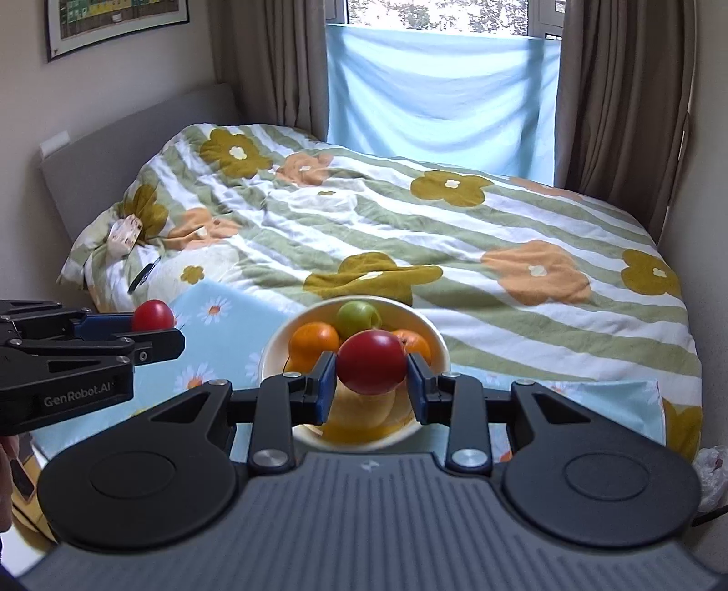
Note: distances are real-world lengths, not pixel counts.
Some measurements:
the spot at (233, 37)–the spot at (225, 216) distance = 1.09m
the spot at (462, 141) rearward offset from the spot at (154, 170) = 0.39m
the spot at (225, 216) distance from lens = 1.08m
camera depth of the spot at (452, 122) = 1.42m
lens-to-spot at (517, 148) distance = 1.37m
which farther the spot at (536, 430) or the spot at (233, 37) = The spot at (233, 37)
